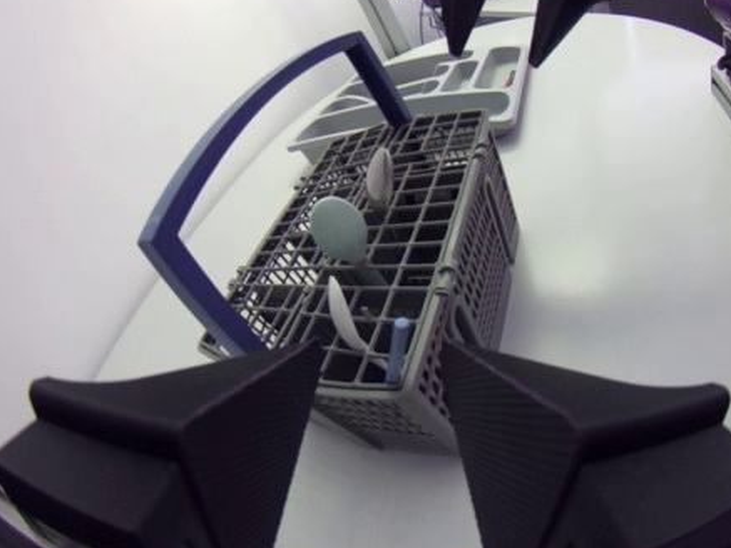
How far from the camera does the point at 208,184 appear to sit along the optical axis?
745 millimetres

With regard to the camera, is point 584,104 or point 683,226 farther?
point 584,104

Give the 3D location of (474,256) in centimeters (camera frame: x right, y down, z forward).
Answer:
(6.0, -0.9, 20.3)

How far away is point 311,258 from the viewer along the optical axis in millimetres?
228

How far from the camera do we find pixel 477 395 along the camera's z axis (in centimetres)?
7.9

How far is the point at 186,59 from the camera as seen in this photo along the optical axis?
66.1 cm

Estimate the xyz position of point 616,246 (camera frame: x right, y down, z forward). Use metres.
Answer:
(0.202, -0.019, 0.257)

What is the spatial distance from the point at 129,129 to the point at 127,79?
10.6 cm

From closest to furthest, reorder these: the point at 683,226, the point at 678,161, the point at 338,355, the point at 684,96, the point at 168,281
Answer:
the point at 168,281 < the point at 338,355 < the point at 683,226 < the point at 678,161 < the point at 684,96

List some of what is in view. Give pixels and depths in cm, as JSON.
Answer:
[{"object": "white spoon", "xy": [380, 172], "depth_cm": 19.5}, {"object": "pale green spoon", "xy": [338, 228], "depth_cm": 16.7}]

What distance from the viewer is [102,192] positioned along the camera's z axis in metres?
0.554

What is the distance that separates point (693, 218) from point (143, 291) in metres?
0.809

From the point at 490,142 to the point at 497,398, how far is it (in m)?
0.225

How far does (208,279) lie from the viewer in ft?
0.455

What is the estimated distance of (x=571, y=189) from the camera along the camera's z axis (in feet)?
1.047

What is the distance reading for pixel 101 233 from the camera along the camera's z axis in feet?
1.825

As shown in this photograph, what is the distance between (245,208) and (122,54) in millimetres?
421

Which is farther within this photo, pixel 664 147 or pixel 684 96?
pixel 684 96
